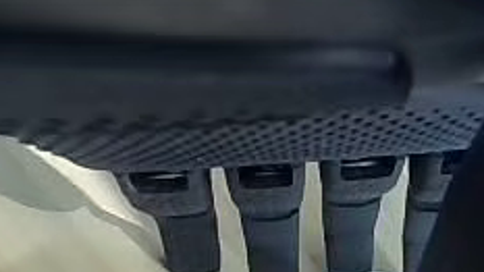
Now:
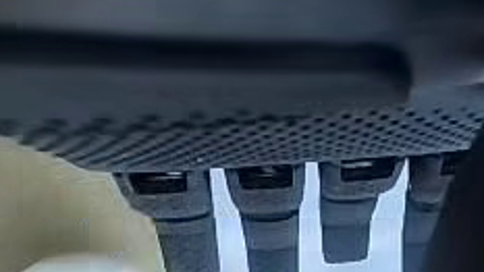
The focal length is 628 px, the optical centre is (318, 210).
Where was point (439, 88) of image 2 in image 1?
on the gripper
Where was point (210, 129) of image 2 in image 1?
on the gripper
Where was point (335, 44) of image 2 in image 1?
on the gripper
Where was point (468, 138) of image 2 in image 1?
on the gripper
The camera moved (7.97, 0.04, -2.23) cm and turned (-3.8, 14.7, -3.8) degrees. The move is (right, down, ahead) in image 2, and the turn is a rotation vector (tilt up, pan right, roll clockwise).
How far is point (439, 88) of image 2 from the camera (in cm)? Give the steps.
In image 1: it moves with the camera, so can't triangulate
Depth ~ 7.0 cm
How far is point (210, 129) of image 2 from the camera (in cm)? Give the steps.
In image 1: it moves with the camera, so can't triangulate
Depth ~ 8.0 cm
